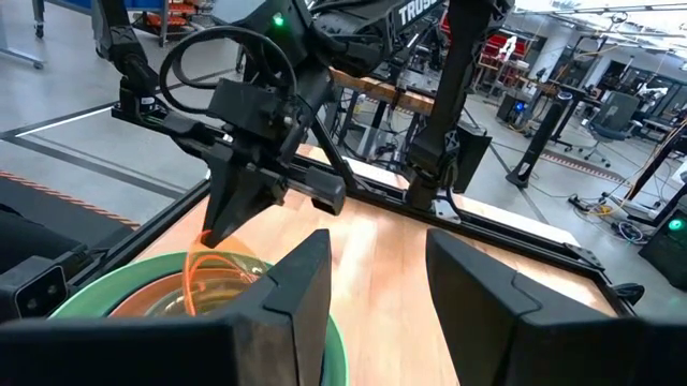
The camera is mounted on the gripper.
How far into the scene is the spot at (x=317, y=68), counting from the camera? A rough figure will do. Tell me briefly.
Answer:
About 0.34 m.
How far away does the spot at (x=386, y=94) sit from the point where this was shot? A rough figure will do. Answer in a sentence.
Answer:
It's 1.82 m away.
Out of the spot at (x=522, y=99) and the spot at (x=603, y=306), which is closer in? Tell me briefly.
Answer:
The spot at (x=603, y=306), I think.
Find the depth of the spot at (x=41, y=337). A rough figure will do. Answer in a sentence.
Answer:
I'd estimate 0.03 m.
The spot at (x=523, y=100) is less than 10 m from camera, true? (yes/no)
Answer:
yes
